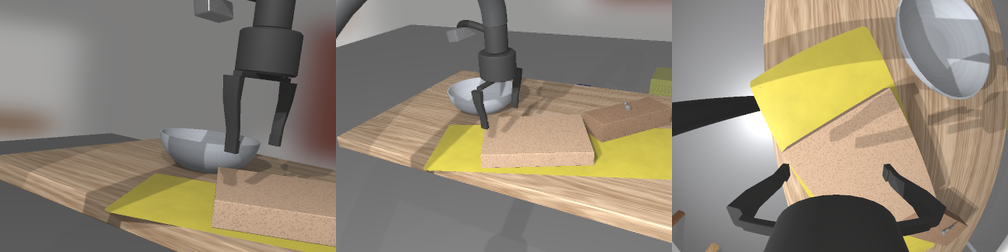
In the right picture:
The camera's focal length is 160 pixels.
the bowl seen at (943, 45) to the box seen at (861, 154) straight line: 23.8 centimetres.
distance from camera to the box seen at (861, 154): 21.9 centimetres.
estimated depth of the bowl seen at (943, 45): 21.6 centimetres.
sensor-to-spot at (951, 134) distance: 25.2 centimetres.
